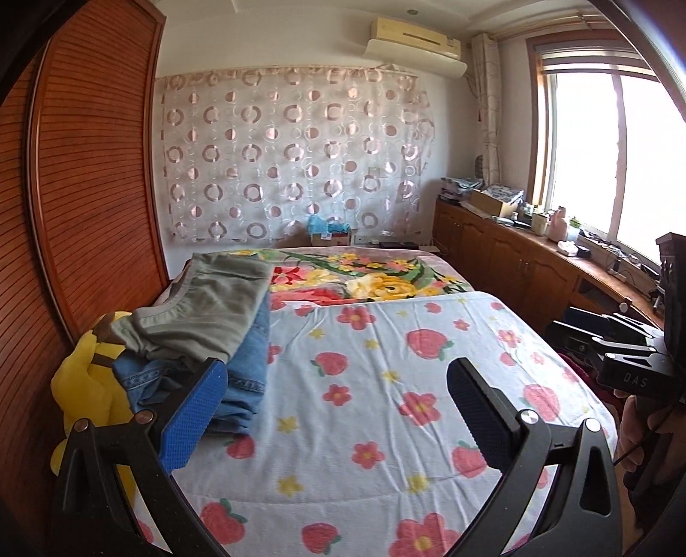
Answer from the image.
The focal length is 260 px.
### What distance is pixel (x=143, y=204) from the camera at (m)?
0.868 meters

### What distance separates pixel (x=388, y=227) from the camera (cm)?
208.1 centimeters

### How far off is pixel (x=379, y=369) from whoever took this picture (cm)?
34.2 centimeters

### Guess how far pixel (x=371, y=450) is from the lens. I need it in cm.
23.6 centimeters

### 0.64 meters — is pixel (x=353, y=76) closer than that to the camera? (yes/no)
no

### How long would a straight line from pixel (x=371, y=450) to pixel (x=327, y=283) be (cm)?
88.2 centimeters

